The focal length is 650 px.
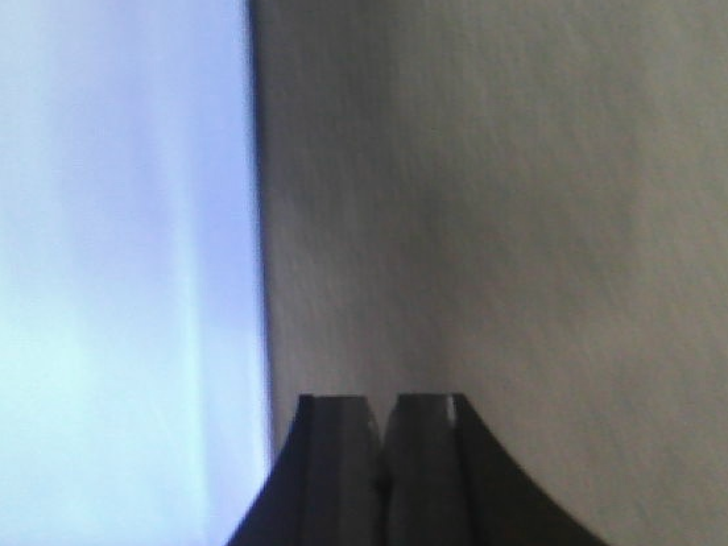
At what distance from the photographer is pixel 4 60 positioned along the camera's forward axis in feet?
0.58

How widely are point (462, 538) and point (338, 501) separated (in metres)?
0.02

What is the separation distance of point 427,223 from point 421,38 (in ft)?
0.16

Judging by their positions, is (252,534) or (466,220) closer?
(252,534)

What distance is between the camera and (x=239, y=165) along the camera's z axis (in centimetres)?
18.1

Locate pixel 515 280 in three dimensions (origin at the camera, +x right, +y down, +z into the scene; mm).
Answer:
(43, 2, 185)

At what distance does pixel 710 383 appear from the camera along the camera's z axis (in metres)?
0.19

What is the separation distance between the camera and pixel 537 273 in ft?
0.60

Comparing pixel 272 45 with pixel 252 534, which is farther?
pixel 272 45

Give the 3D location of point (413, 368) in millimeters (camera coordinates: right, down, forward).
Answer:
(15, 28, 193)

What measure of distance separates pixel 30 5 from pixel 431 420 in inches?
5.92

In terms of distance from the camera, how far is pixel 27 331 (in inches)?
7.45

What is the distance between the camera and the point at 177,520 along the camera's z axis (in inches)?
7.44

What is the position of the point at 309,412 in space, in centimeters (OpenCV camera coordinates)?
(-0.9, 2.3, 10.8)

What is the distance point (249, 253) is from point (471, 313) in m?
0.07

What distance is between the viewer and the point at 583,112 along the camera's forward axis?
17.3cm

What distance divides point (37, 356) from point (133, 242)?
4.4 centimetres

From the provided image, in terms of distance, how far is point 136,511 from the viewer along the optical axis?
190 millimetres

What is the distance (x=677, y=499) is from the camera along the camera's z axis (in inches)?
7.81

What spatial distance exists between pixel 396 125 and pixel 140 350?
95 mm
